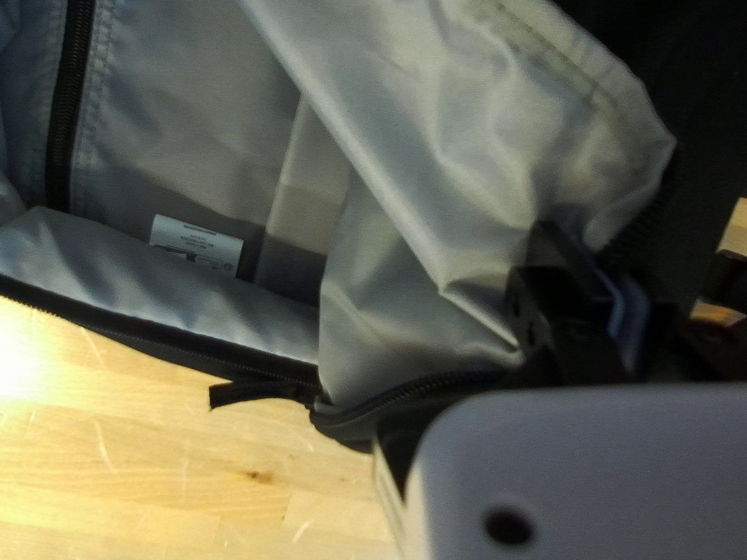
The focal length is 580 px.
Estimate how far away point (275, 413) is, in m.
0.363
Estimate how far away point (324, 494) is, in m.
0.384
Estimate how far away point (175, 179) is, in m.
0.280
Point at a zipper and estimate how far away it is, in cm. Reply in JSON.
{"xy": [67, 98], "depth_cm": 26.2}
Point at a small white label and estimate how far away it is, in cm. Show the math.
Pixel: (207, 248)
Endpoints: (151, 231), (239, 258)
Apparent span = √((239 - 151)² + (258 - 231)²) = 92 px
Actual span ≈ 4.4 cm
Depth = focal length × actual span / apparent span = 580 × 4.4 / 92 = 27.7 cm
